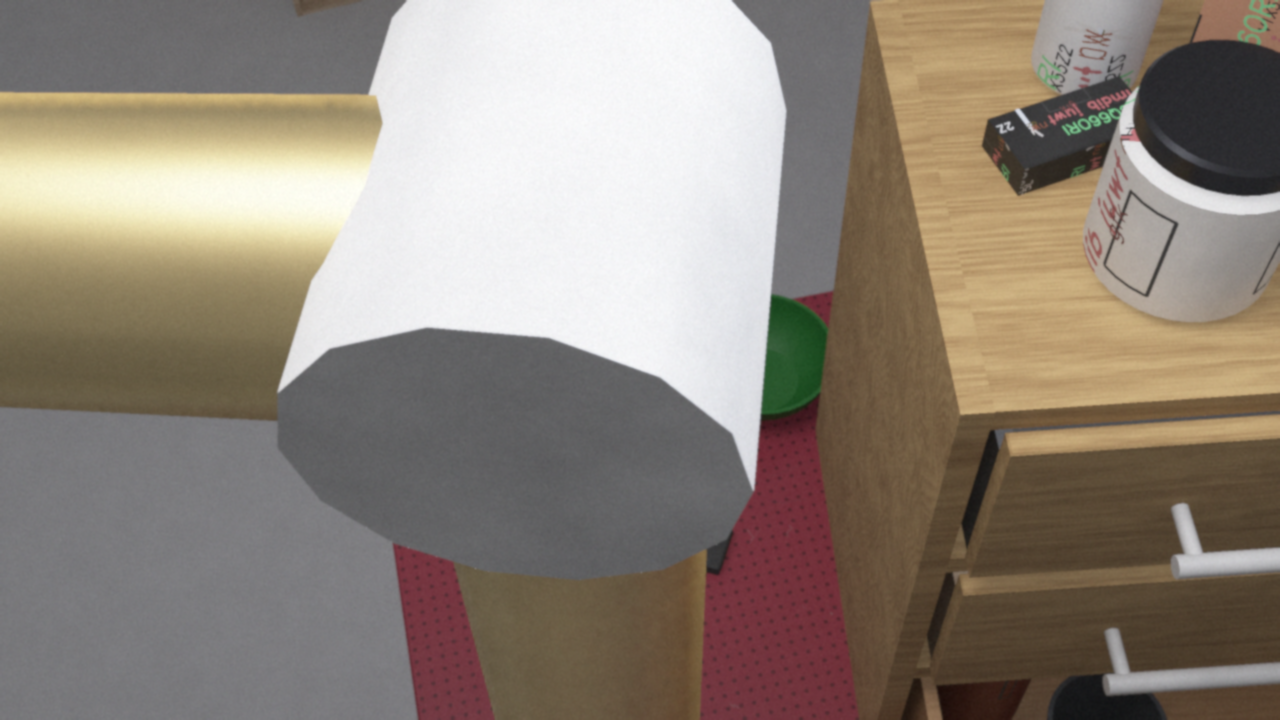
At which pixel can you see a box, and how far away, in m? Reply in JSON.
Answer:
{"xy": [1056, 136], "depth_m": 0.696}

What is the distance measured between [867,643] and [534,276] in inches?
28.01

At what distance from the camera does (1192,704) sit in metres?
0.981

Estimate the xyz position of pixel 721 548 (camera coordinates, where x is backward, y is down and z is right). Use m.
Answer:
(-1.066, 0.135, 0.059)

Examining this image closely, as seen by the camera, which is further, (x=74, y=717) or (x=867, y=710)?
(x=74, y=717)

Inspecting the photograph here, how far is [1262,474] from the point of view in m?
0.670

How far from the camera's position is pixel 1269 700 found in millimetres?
981

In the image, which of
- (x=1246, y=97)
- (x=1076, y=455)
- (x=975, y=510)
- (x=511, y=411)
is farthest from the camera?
(x=975, y=510)

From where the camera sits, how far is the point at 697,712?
0.537 metres

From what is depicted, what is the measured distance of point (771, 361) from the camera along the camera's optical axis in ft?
3.823

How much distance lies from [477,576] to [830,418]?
658 mm

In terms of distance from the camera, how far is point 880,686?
90.0 centimetres

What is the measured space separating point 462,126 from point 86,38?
2.280m

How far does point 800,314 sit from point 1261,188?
58.3 centimetres

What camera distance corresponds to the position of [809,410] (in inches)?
45.00

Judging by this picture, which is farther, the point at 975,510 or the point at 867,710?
the point at 867,710

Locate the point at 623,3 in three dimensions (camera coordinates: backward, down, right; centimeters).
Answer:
(-32.1, -7.7, -0.4)

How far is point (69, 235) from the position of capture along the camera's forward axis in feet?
1.057
